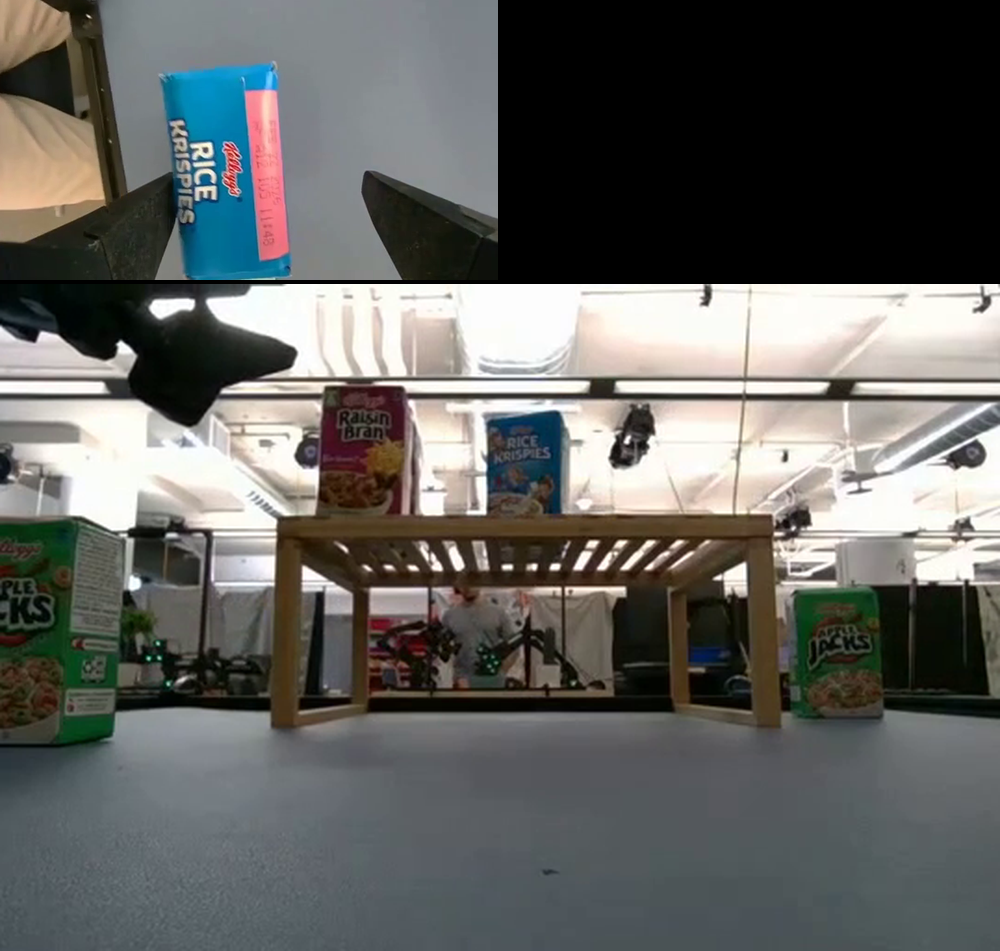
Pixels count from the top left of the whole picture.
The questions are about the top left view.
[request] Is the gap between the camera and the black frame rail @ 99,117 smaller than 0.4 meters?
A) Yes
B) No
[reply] A) Yes
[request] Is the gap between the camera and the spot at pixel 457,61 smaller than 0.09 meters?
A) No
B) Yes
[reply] A) No
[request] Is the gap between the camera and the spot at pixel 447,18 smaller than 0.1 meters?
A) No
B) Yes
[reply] A) No
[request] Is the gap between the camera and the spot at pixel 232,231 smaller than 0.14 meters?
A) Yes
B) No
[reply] A) Yes
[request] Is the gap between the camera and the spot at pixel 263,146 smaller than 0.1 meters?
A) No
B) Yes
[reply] B) Yes
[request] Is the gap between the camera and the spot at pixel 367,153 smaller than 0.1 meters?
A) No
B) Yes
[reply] A) No
